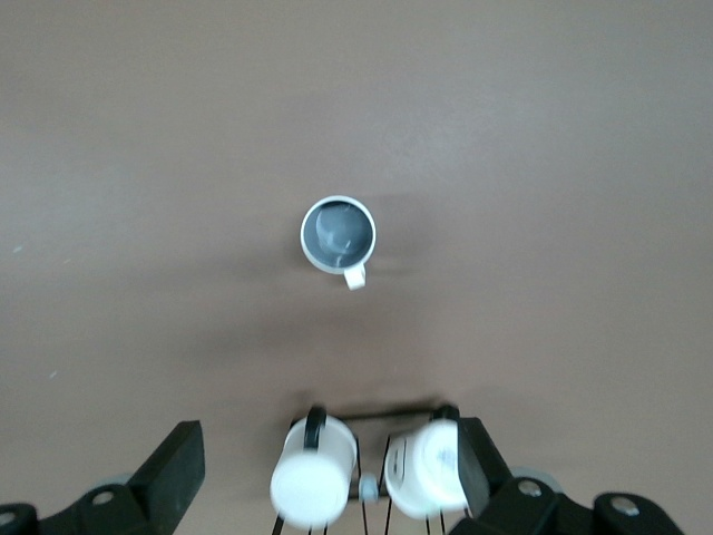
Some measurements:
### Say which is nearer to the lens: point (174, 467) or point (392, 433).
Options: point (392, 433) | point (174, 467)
point (174, 467)

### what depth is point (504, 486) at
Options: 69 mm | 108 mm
108 mm

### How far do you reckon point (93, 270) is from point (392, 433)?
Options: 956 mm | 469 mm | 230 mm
469 mm

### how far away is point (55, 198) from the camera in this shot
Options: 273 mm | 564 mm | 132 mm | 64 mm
564 mm

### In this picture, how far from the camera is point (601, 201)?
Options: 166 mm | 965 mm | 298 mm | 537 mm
537 mm

